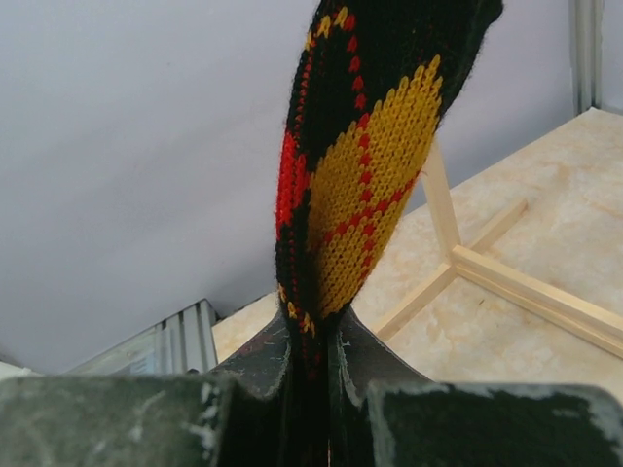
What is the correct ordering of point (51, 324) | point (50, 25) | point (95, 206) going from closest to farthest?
point (50, 25) → point (95, 206) → point (51, 324)

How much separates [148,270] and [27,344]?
0.674 ft

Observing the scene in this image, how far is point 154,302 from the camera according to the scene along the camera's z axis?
0.66m

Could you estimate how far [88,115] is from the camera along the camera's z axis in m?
0.51

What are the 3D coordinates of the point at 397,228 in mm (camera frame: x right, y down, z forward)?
(130, -8, 629)

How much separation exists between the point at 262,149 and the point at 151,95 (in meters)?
0.15

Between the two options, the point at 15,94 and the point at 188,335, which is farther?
the point at 188,335

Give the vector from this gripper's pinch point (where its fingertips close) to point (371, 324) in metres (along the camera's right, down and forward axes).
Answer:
(0.070, 0.089, 0.359)

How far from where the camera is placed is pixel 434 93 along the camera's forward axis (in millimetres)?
79

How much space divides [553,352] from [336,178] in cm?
40.3

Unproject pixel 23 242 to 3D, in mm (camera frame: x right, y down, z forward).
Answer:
(-371, 12, 556)

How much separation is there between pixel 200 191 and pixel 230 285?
0.557 ft

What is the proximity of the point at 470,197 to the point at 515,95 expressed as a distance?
202mm

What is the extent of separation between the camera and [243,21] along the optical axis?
0.51 m

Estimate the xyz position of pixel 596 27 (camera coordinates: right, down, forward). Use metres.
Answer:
(0.439, -0.318, 0.624)

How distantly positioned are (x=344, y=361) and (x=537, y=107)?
757 millimetres

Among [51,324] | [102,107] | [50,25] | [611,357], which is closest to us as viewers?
[611,357]

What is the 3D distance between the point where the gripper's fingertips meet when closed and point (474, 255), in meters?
0.36

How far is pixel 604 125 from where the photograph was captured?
62.3 centimetres

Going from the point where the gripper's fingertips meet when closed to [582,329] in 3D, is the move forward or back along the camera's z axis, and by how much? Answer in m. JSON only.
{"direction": "forward", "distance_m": 0.232}

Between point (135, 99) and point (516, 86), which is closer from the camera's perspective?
point (135, 99)

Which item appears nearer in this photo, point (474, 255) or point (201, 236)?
point (474, 255)

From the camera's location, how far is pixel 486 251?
522 mm

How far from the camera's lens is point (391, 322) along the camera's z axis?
1.561 ft

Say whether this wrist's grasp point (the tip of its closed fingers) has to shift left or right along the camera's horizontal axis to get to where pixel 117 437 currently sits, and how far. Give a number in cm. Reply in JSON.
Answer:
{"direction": "left", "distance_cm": 1.7}

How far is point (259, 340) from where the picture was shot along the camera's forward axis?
0.10 metres

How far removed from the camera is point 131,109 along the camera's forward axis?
1.701 ft
